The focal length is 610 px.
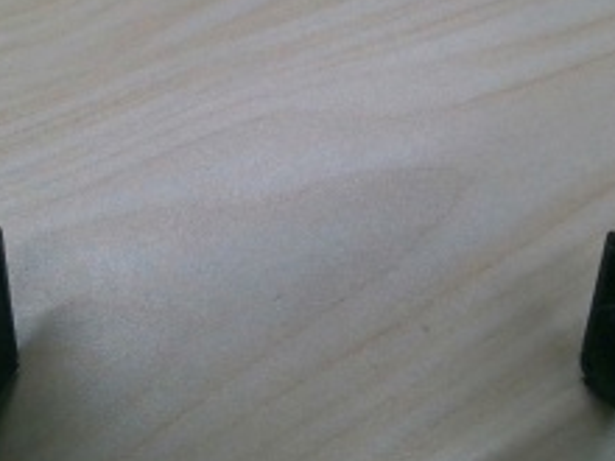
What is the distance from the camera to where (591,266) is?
0.110 m

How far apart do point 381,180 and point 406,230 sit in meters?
0.011

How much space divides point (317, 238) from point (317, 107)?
0.093 ft

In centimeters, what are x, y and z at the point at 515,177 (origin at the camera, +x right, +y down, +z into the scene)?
(3.8, -1.0, 11.6)

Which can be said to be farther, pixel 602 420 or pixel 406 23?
pixel 406 23

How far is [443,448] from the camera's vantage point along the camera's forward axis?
94 mm

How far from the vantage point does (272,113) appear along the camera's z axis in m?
0.118

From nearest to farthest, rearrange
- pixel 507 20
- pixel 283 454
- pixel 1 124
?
pixel 283 454
pixel 1 124
pixel 507 20

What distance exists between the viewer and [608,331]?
83 millimetres

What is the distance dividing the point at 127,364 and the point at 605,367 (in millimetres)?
71

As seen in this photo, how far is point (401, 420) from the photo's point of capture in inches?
3.74

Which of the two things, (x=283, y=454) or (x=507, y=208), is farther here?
(x=507, y=208)

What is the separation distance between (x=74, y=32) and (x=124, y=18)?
0.036ft

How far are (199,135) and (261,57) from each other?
2.3 cm

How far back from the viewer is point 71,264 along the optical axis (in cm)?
10.1

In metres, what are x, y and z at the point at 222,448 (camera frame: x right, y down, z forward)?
(-0.013, 0.033, 0.091)

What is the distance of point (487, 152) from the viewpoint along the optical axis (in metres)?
0.118

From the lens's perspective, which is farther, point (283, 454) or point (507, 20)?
point (507, 20)

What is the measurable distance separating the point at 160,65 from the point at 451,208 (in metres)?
0.064

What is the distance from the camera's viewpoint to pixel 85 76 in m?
0.118

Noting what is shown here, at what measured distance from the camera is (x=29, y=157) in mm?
109

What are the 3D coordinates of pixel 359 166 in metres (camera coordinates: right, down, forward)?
(0.009, -0.012, 0.115)

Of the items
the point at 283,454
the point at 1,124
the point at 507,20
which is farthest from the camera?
the point at 507,20
